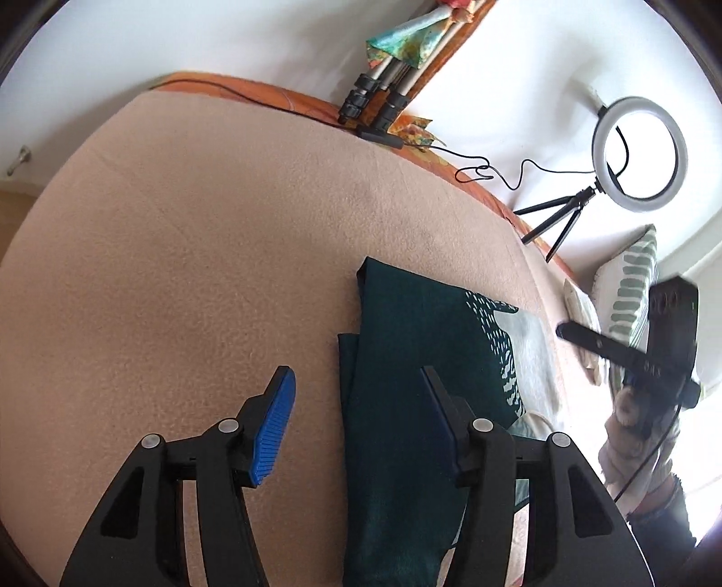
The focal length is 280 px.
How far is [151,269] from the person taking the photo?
12.5 cm

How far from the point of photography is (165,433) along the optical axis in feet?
0.313

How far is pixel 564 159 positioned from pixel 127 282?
683 millimetres

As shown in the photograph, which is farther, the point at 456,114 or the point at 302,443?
the point at 456,114

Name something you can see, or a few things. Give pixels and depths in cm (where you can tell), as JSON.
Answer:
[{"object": "small tripod", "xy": [579, 200], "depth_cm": 39.2}, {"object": "patterned pillow", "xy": [632, 289]}, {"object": "beige blanket", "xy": [203, 249], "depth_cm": 14.8}]

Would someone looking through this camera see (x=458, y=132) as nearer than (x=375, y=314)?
No

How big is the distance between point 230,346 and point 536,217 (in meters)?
0.707

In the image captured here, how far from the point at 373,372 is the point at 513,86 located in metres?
0.468

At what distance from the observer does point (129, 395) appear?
0.306 feet

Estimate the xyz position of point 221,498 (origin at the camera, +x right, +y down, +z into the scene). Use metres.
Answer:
(-0.032, 0.047, 0.047)

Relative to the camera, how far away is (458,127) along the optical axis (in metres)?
0.375

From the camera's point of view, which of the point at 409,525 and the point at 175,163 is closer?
the point at 409,525

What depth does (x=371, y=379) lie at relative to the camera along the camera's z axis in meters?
0.154

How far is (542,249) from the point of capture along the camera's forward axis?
565 millimetres

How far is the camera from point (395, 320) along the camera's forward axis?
172mm

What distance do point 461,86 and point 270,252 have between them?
1.269ft

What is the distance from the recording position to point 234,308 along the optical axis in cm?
14.3

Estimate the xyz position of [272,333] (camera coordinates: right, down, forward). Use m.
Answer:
(-0.046, 0.019, 0.147)
